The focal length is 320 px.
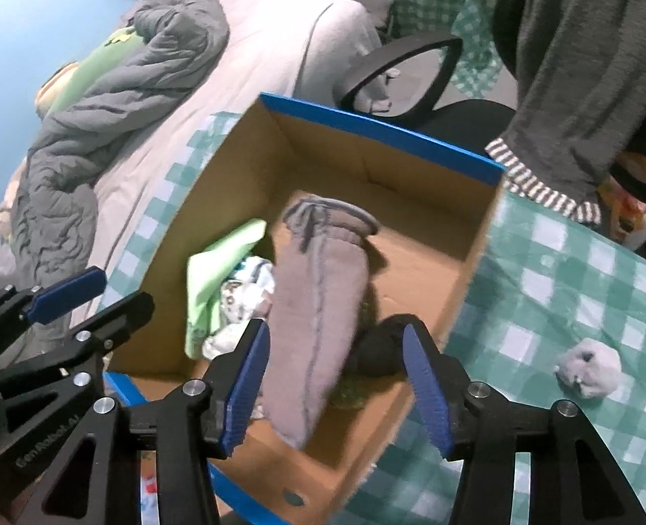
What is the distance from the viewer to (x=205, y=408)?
0.077m

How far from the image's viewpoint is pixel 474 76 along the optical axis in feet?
3.548

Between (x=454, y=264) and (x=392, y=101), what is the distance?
1132mm

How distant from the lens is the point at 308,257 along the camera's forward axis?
10.10 inches

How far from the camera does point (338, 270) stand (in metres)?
0.244

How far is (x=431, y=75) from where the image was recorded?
45.48 inches

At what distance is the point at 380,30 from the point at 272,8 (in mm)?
470

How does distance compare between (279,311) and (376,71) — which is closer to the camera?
(279,311)

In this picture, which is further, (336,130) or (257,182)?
(257,182)

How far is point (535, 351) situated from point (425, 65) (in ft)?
4.546

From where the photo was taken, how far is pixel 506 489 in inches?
1.81

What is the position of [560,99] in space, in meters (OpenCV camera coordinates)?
(0.405, -0.277, 0.373)

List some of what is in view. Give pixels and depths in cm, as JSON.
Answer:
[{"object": "grey sock", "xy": [315, 323], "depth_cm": 22.9}]

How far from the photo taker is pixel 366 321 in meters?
0.277

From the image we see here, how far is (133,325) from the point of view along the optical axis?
0.137 meters

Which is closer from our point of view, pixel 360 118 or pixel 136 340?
pixel 360 118

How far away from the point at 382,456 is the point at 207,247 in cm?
26.1

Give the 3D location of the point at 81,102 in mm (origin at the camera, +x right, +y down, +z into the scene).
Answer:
(-843, -535, 745)
